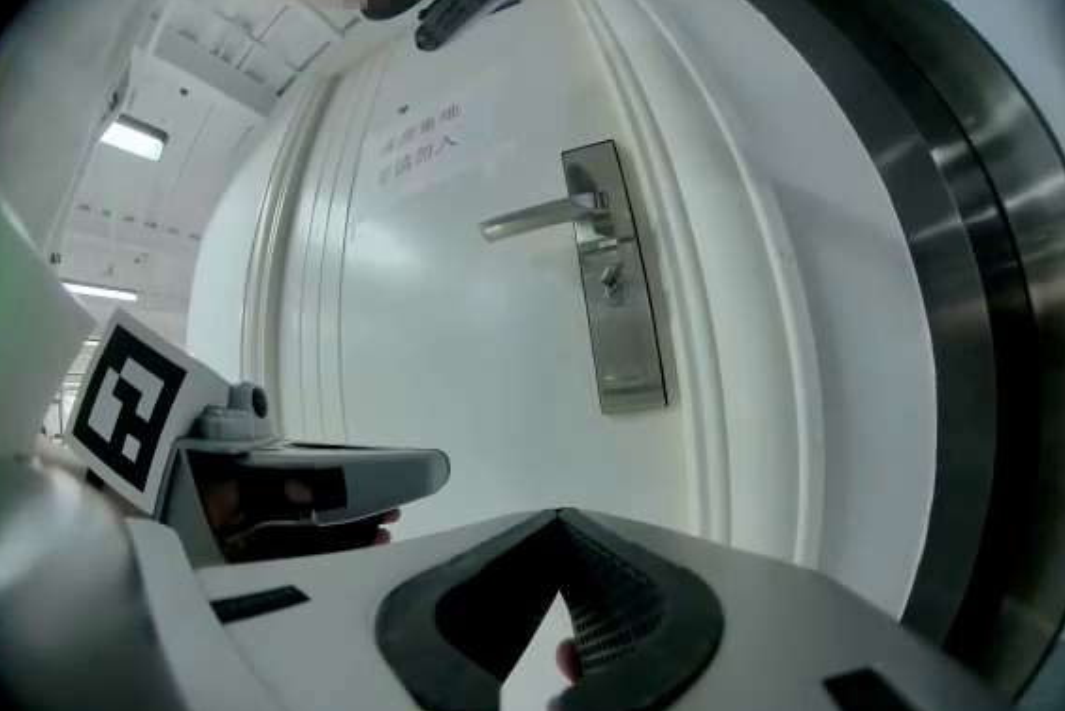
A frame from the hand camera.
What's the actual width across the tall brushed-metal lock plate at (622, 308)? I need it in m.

0.071 m

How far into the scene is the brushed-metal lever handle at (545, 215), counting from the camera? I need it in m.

0.258 m

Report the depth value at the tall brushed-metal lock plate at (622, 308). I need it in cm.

29.4 cm

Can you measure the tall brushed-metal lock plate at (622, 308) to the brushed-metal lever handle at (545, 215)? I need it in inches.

4.8 in

